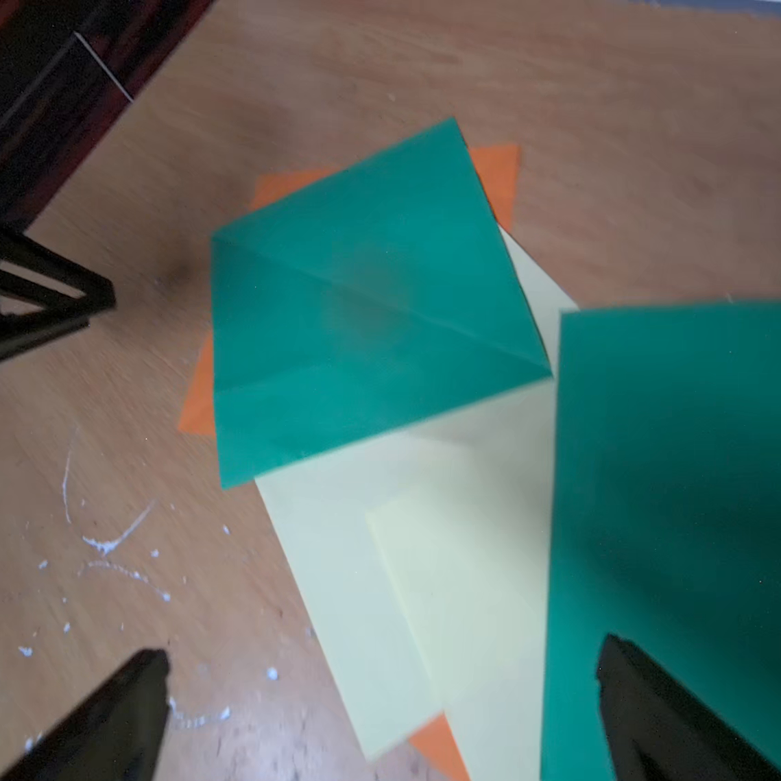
| tool-frame planar end effector move to the orange paper at <495, 158> | Right 2.8 inches / up 3.5 inches |
| the orange paper at <495, 158> along-axis offset from fingertips | 9.8 inches |
| vertical aim offset for the green paper at <376, 323>, gripper frame | Up 0.4 inches |
| the green paper at <376, 323> approach depth from the jaw tips | 7.7 inches |
